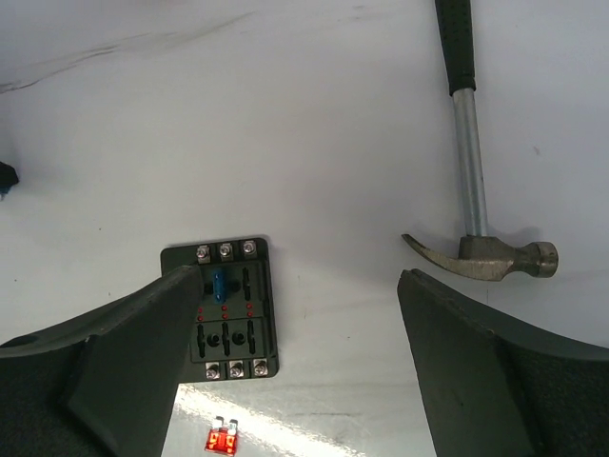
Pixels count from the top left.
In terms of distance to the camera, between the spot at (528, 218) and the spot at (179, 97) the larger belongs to the spot at (179, 97).
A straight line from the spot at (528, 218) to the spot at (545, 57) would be 0.099 meters long.
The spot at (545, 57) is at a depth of 0.224 meters.
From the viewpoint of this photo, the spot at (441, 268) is 0.221 meters away.
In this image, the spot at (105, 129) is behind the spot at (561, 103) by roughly 0.037 meters.
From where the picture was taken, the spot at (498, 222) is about 0.220 meters away.
